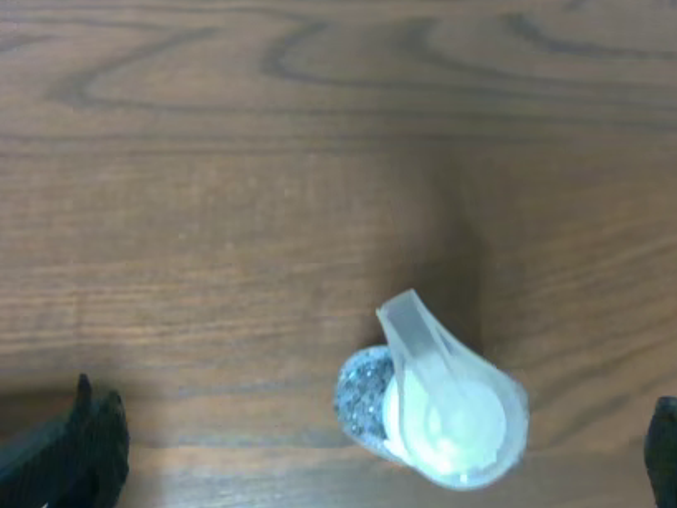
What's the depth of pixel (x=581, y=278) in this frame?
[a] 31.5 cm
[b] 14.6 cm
a
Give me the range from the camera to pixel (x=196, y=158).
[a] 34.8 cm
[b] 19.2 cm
a
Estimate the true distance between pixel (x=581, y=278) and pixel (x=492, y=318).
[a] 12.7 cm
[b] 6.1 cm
b
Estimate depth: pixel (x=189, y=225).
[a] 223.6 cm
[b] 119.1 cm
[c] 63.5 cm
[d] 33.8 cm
d
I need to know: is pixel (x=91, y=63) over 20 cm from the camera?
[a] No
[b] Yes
b
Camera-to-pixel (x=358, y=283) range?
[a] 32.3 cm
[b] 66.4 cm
a
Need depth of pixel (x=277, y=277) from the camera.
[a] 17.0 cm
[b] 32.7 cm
b
